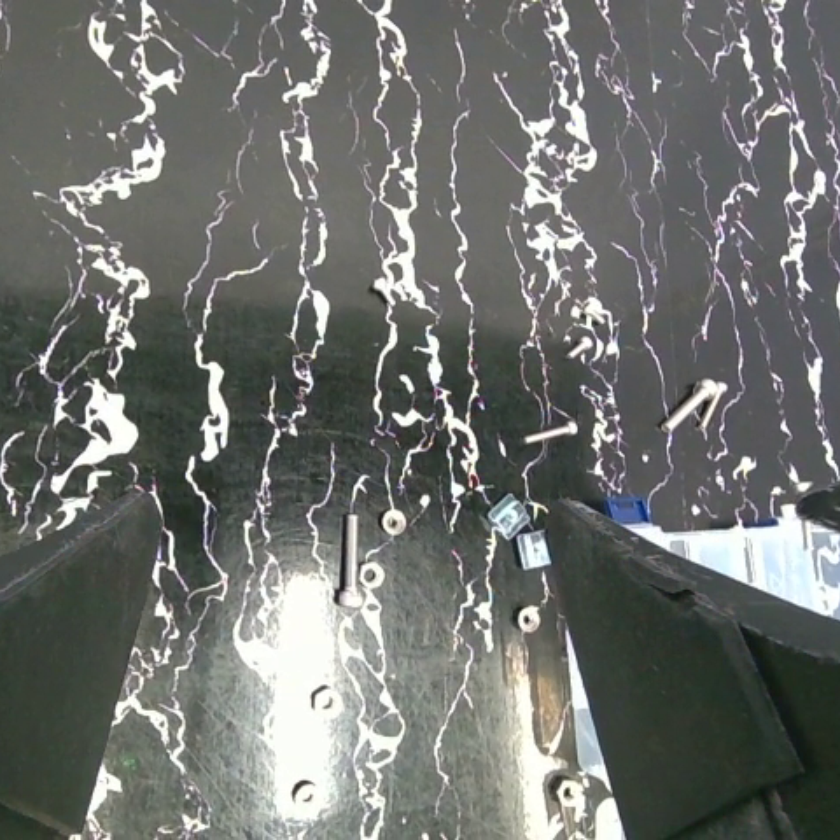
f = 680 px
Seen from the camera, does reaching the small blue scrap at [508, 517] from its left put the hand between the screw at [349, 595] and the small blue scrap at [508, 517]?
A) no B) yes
B
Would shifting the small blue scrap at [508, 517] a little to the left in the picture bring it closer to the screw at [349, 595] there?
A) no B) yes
B
